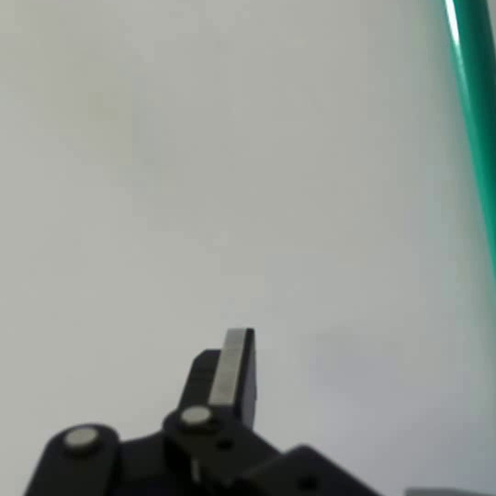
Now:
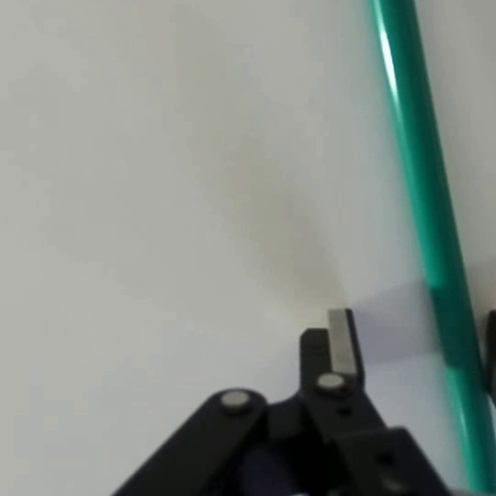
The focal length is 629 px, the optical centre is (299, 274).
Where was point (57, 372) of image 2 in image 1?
[2, 328]
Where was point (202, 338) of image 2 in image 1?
[140, 286]
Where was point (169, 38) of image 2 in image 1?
out of view
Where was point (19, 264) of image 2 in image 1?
out of view
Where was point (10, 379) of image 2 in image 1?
out of view
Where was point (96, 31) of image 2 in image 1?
out of view
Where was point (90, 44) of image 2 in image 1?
out of view
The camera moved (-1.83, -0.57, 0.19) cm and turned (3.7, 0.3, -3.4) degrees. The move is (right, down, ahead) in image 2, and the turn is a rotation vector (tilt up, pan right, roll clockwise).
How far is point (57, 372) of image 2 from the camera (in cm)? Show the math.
In image 1: (2, 328)
Lens distortion: small
With the camera's turn undone = (2, 328) rotated by (-3.7, -0.3, 3.4) degrees = (-8, 351)
Shift in x = -8 - 57 = -65 px
Pixels from centre = -8 - 299 = -307 px
Depth = (focal length * move right - pixels from centre * move ahead) / shift = (629 * (-1.83) - (-307) * 0.19) / (-65) = (-1151.07 - (-58.33)) / (-65) = -1092.74 / (-65) = 16.8 cm
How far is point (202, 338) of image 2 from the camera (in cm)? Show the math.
In image 1: (140, 286)
Lens distortion: small
With the camera's turn undone = (140, 286) rotated by (-3.7, -0.3, 3.4) degrees = (134, 317)
Shift in x = 134 - 202 = -68 px
Pixels from centre = 134 - 299 = -165 px
Depth = (focal length * move right - pixels from centre * move ahead) / shift = (629 * (-1.83) - (-165) * 0.19) / (-68) = (-1151.07 - (-31.35)) / (-68) = -1119.72 / (-68) = 16.5 cm
